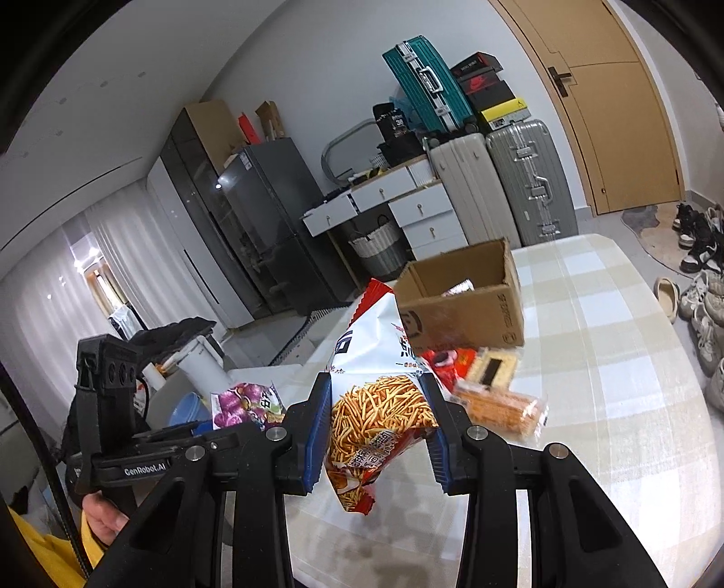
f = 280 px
delta depth the spot at 559,178 vs the spot at 364,370? Measure in m.
=> about 1.079 meters
What's the z-distance of the spot at 606,400 from the camera? Measure in m.
=> about 0.236 meters
The spot at 250,324 is how far from the camera? Measure in m.
=> about 3.505 meters
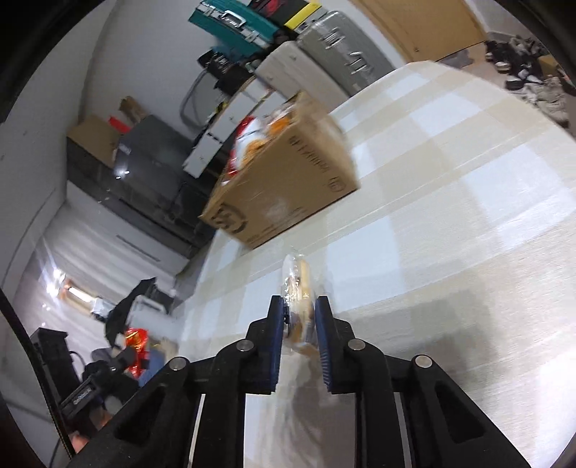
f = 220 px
delta depth the spot at 382,128 vs the spot at 395,320? Measure in m.
=> about 0.135 meters
What's the z-distance of the spot at 218,143 from the camera? Measure in m.
=> about 1.556 meters
The spot at 440,326 is how far from the camera? Measure in m.
=> about 0.121 meters
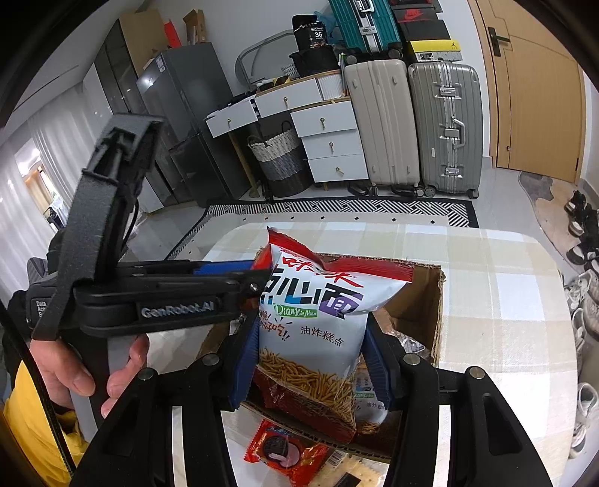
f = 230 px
delta depth the spot at 291,112 vs the spot at 153,347? Measure in m.
=> about 0.873 meters
What's the z-distance of the spot at 493,231 from the camera? Measure in m.
=> about 0.327 meters
The spot at 359,176 is how far from the camera? Measure in m.
=> about 1.451 meters
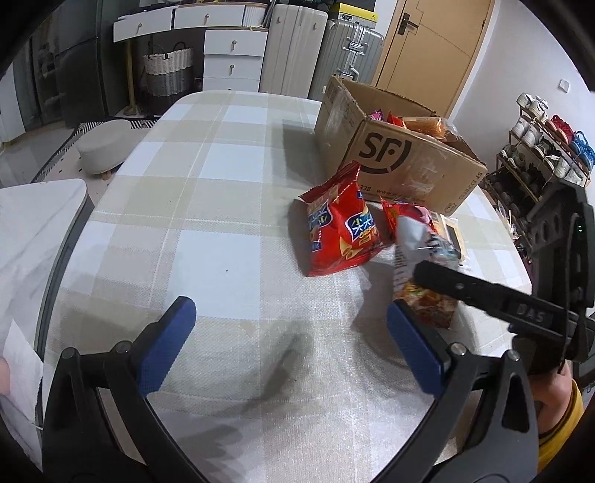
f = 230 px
delta depth the spot at 301,121 vs the spot at 208,390? Measure in m.
=> about 0.284 meters
What's the z-distance of the spot at 447,111 from the camera? Measure in m.
=> about 2.074 meters
The spot at 205,400 is how far from the camera? Measure in m.
=> about 0.118 meters
